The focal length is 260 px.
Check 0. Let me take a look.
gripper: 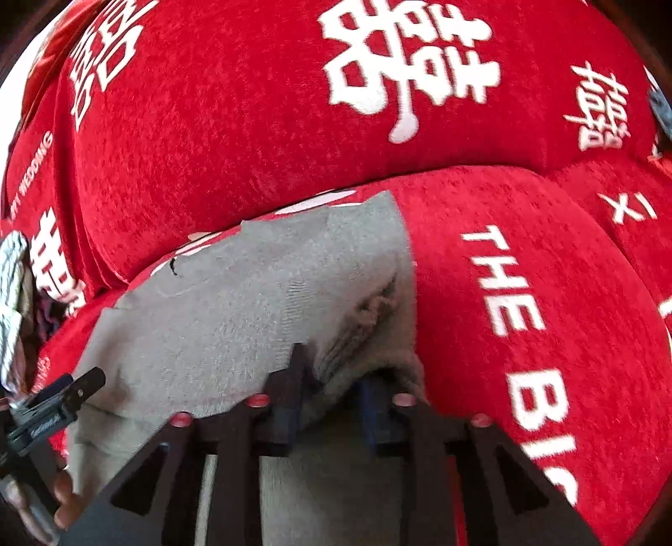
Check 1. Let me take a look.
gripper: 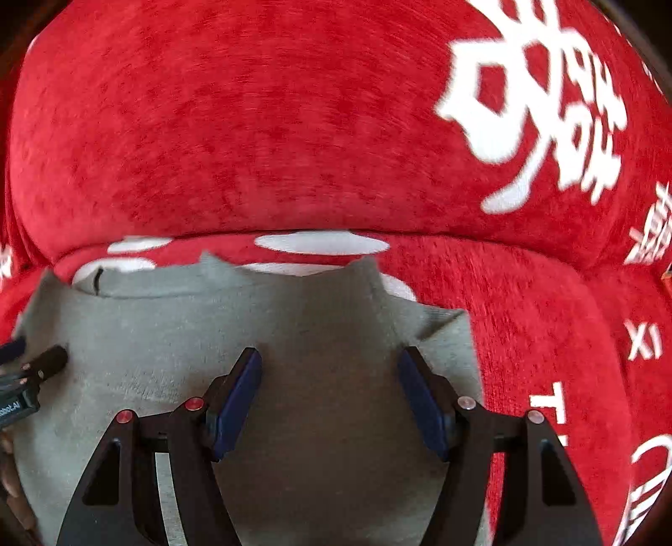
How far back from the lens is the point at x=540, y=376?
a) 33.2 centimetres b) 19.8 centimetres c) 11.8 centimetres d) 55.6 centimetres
c)
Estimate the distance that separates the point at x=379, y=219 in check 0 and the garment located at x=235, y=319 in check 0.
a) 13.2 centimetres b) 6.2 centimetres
a)
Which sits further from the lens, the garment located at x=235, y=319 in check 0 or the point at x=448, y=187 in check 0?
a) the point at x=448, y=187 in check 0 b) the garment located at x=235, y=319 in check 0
a)
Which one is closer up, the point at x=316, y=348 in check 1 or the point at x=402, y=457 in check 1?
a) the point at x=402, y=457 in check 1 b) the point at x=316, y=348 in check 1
a)
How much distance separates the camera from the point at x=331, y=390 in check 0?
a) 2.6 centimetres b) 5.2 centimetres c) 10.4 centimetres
c)
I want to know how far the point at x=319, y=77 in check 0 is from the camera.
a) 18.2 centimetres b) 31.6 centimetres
a)
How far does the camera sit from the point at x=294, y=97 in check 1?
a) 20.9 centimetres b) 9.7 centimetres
b)
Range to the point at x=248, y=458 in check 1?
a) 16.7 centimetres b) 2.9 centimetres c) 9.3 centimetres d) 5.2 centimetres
c)
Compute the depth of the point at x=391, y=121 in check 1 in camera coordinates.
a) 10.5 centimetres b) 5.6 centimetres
a)
